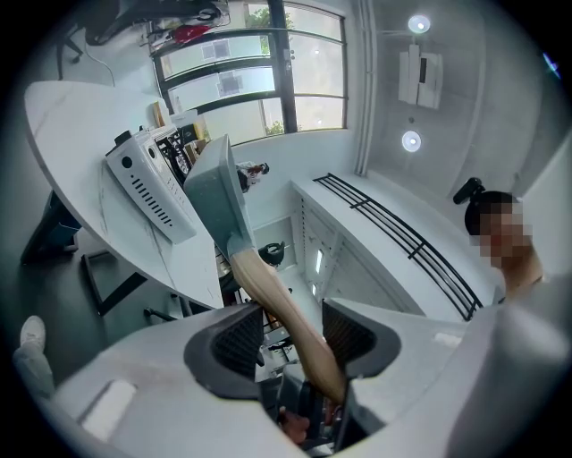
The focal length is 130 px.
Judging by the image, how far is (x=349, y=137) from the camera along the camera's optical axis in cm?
342.5

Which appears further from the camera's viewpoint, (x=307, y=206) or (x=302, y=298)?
(x=302, y=298)

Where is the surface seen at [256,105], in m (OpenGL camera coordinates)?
(-0.713, 2.764, -2.334)

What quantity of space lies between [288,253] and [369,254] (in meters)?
4.283

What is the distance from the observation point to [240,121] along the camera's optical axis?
2.453m

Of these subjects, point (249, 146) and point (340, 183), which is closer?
point (249, 146)

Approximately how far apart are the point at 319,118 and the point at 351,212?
9.105 feet

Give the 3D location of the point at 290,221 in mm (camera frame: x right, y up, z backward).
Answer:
(67, 276, -4731)

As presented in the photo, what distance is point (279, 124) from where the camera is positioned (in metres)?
2.813

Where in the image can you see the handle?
(286,313)

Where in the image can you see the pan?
[215, 183]

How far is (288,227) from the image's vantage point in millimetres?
4897

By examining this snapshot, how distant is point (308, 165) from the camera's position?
3595mm

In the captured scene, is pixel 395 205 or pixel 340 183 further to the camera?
pixel 340 183

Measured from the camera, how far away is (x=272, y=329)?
11.359 ft

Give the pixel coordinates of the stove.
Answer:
(151, 188)

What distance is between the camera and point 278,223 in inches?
179.60

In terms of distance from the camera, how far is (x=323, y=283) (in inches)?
176.31

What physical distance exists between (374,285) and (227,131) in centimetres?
444.6

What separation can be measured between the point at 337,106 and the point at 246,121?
261.5 centimetres
